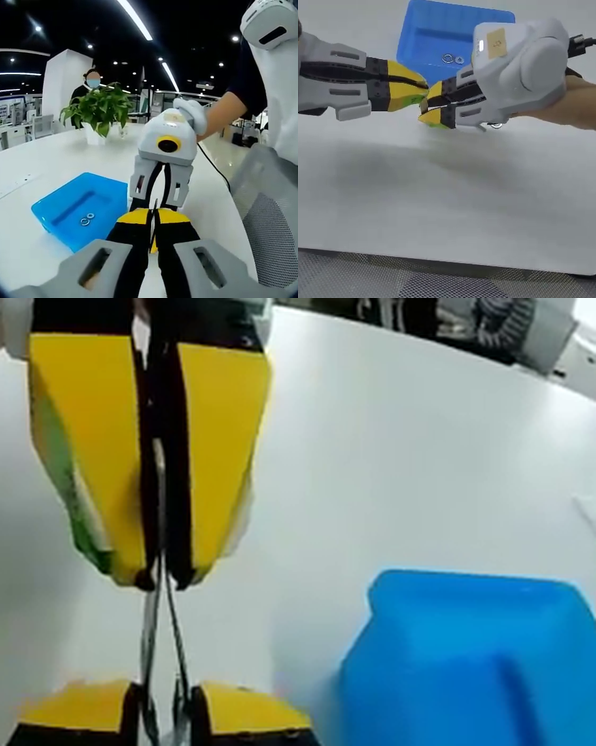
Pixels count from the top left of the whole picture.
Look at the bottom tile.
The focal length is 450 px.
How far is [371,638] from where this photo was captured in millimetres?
158

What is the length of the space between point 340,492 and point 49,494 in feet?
0.589

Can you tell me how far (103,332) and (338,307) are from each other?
2815 mm

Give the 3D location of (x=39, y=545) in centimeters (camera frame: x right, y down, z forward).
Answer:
(-12.2, 1.3, 18.8)

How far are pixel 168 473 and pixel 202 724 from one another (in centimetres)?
5.4

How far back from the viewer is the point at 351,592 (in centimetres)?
22.7

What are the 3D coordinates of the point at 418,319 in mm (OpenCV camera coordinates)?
(729, -1066, 2255)

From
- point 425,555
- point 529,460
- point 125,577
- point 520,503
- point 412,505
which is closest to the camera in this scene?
point 125,577

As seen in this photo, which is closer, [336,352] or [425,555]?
[425,555]

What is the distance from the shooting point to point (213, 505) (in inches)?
2.91

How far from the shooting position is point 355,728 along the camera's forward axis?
0.158m

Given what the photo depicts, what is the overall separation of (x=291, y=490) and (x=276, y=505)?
2.1 cm

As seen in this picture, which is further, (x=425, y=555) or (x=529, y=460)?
(x=529, y=460)

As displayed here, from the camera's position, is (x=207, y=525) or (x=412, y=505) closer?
(x=207, y=525)

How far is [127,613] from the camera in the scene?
0.177 m

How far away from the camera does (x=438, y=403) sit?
486mm

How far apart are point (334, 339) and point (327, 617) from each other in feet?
1.560

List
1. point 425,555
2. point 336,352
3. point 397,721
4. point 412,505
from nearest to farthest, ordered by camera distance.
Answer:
point 397,721, point 425,555, point 412,505, point 336,352

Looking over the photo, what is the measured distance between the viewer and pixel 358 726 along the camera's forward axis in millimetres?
154

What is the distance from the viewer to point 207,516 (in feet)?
0.239

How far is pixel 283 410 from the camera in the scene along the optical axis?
14.49 inches

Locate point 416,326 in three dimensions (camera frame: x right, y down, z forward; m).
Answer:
(0.718, -1.039, 2.280)

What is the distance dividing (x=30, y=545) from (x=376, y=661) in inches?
6.42
